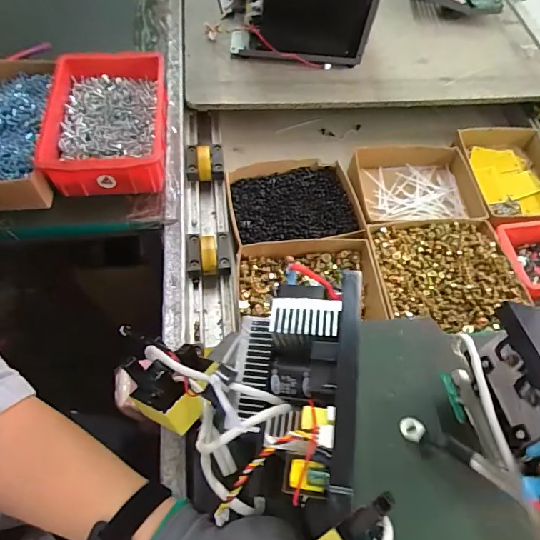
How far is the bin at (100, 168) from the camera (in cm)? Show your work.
Edge pixels: (100, 53), (100, 195)
Real size: about 18.1 cm
Size in pixels = 195 - 53 = 142 px
Focal length: about 420 px
Depth = focal length * real size / size in pixels = 420 * 18.1 / 142 = 53.5 cm
